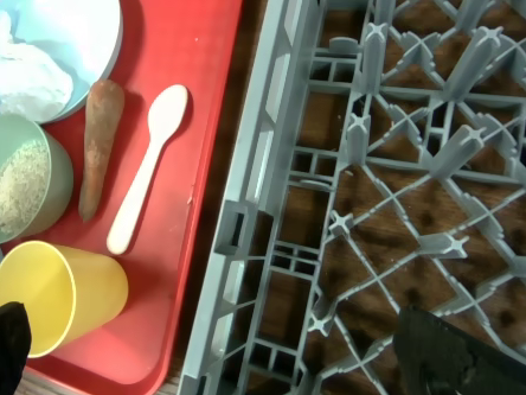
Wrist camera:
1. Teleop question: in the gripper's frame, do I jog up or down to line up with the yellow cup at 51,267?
down
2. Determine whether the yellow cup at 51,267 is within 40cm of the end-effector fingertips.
Yes.
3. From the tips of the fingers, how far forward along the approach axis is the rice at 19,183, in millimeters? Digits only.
265
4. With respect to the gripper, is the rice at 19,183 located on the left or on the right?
left
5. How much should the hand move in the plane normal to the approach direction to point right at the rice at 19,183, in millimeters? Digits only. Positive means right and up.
[-189, -85]
